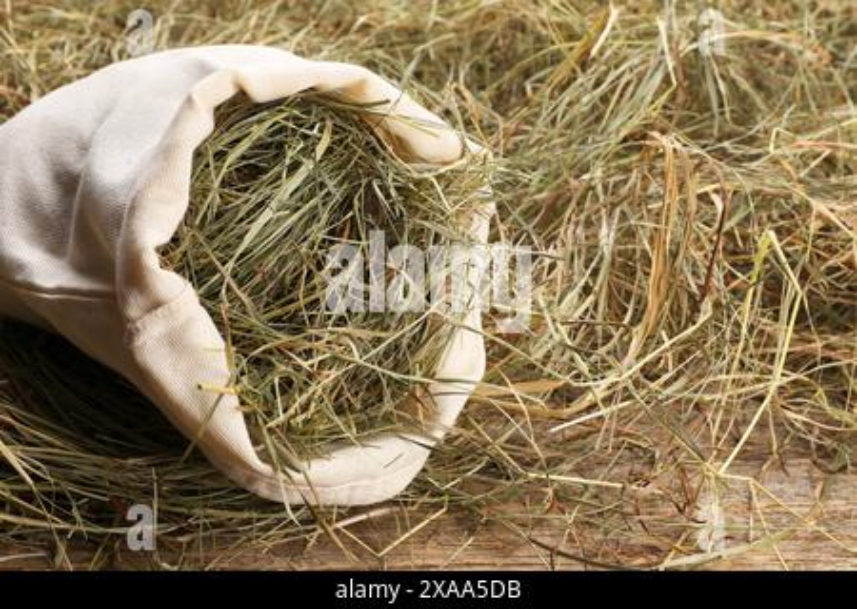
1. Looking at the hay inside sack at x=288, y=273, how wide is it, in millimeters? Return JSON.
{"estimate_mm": 190}
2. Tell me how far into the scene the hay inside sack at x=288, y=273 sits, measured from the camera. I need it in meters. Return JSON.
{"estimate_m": 1.205}
